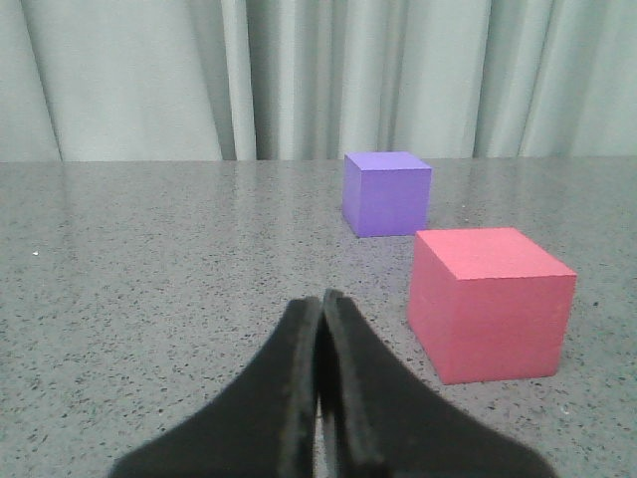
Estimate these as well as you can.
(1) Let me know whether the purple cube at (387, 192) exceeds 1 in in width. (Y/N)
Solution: Y
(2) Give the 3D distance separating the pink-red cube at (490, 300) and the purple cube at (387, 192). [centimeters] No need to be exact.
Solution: About 18 cm, straight-line.
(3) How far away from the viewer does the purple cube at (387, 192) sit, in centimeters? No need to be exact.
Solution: Roughly 40 cm from the viewpoint.
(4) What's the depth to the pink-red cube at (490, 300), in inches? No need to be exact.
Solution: The camera is 9 in from the pink-red cube at (490, 300).
